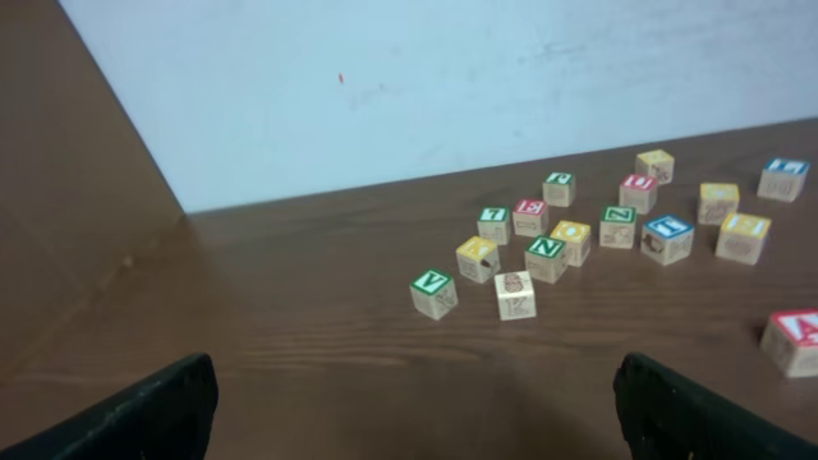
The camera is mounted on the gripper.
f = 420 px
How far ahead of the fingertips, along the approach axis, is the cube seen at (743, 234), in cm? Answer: 23.9 centimeters
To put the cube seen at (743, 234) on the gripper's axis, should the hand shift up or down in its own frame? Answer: down
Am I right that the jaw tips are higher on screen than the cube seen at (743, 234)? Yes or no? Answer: no
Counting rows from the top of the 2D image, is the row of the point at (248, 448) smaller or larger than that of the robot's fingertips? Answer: larger
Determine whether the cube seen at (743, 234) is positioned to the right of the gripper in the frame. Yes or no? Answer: yes
